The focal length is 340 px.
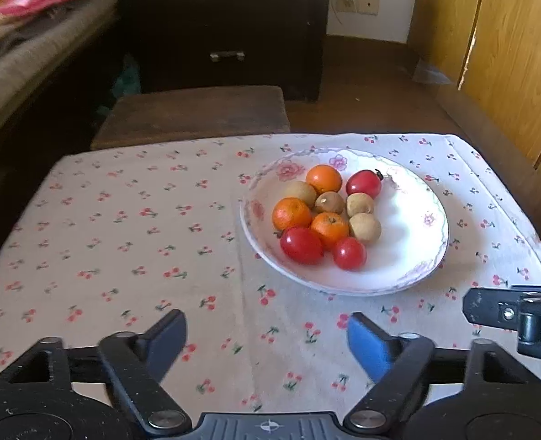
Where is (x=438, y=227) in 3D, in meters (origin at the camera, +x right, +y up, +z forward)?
(0.150, -0.005, 0.280)

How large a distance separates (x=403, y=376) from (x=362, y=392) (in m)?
0.16

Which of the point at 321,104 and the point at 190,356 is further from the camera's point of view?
the point at 321,104

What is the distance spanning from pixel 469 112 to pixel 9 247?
1.17m

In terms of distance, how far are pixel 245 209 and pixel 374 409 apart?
0.24 metres

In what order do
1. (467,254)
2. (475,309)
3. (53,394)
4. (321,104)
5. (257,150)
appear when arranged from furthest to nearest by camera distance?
(321,104) → (257,150) → (467,254) → (475,309) → (53,394)

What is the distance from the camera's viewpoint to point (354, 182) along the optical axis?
0.33 metres

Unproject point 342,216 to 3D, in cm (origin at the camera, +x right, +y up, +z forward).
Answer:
(6.6, 0.4, 31.4)

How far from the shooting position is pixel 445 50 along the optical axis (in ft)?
3.22

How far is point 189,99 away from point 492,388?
1.759ft

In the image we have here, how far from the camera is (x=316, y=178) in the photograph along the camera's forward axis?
0.32 m

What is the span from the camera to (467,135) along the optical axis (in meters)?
0.96

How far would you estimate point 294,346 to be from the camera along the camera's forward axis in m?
0.24

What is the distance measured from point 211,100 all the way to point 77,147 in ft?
0.94

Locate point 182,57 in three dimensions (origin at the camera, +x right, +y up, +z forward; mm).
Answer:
(-247, 462, 873)

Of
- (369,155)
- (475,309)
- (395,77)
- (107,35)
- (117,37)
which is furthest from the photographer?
(395,77)

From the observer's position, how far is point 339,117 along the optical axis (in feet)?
3.20

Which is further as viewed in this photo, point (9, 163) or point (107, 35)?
point (107, 35)

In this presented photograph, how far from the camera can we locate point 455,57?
3.047 feet

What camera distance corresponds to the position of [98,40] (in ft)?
2.05

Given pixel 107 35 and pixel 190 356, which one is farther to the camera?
pixel 107 35

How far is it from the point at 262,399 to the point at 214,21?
906mm

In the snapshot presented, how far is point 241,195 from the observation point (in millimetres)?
356
